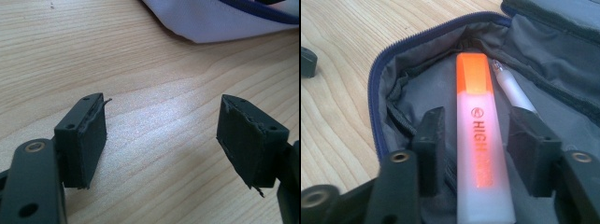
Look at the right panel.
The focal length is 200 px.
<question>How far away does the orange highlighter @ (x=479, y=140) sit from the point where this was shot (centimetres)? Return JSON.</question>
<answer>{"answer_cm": 9.4}</answer>
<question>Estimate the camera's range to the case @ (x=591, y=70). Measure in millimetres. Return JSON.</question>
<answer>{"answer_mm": 130}</answer>
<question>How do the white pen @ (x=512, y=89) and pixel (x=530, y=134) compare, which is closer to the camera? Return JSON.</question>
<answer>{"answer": "pixel (x=530, y=134)"}</answer>
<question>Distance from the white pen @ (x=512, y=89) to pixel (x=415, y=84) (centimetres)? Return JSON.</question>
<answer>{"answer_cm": 7.0}</answer>
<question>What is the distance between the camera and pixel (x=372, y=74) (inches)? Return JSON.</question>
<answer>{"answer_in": 4.7}</answer>
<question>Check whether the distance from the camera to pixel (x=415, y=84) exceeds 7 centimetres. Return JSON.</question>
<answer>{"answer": true}</answer>
